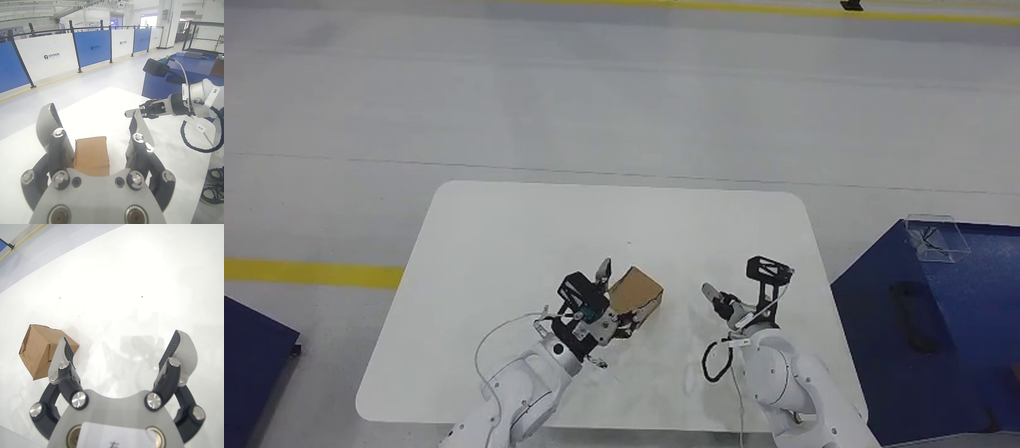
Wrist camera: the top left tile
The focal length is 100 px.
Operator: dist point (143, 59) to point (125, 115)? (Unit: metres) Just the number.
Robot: 4.52
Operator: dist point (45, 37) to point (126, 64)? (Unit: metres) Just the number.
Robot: 2.60
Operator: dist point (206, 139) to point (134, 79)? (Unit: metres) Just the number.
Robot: 2.46
